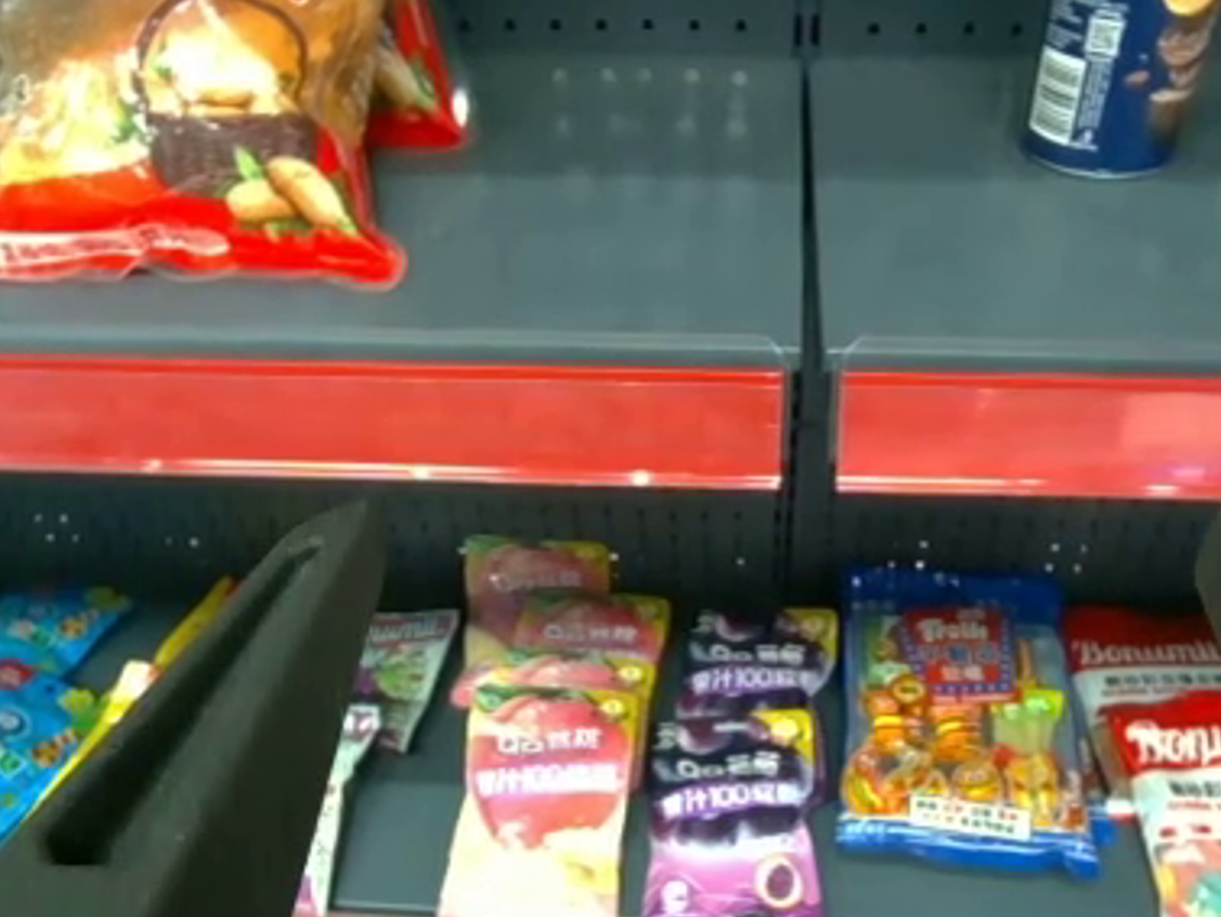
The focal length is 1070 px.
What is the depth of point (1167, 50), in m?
0.42
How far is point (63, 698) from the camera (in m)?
0.75
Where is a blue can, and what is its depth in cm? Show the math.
Pixel: (1141, 72)
Edge pixels: (1039, 61), (1192, 91)
Apparent span = √((1192 − 1039)² + (91 − 61)²) = 156 px
Actual span ≈ 6.1 cm
Distance from the camera = focal length × actual span ÷ apparent span = 1070 × 6.1 ÷ 156 = 41.8 cm
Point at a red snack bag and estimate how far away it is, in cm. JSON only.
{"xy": [160, 118], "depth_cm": 37.8}
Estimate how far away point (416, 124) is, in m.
0.48
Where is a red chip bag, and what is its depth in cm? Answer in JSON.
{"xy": [419, 92], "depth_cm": 47.3}
